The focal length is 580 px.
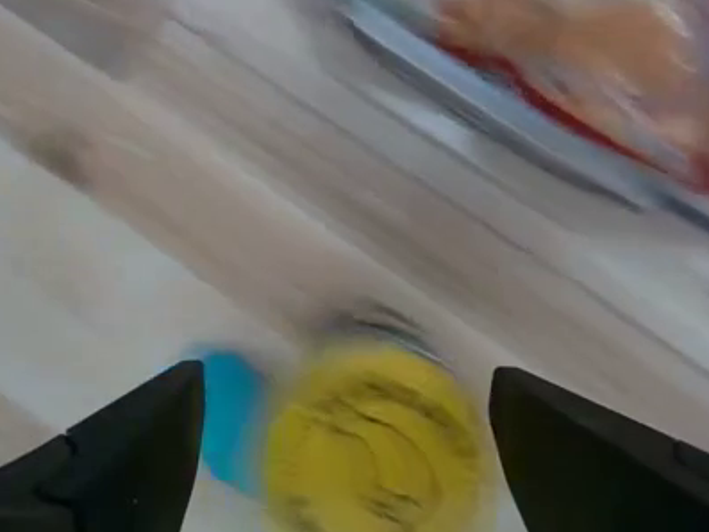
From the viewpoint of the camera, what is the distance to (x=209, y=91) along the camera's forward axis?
21.8 centimetres

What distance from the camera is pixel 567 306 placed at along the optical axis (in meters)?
0.219

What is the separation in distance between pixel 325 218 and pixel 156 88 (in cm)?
8.2

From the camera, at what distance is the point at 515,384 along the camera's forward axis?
9.6cm

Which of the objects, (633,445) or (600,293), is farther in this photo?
(600,293)

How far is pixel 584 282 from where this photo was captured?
0.719 feet

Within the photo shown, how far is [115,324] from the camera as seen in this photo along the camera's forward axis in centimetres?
22.1

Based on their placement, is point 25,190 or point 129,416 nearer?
point 129,416

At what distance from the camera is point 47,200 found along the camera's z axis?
0.220 metres

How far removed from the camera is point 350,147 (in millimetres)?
218

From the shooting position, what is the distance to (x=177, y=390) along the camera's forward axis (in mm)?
87

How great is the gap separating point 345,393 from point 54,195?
0.167 metres

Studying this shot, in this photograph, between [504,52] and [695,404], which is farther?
[695,404]

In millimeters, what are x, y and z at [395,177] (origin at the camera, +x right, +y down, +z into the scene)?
(15, -32, 218)

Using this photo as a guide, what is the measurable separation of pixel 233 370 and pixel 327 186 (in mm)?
78

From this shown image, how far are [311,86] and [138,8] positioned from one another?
7.3 cm

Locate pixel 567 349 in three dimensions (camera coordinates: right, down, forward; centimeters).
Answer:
(7.7, 3.1, 22.0)

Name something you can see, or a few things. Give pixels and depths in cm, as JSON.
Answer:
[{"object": "yellow lid", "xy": [372, 466], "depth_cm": 11.1}]
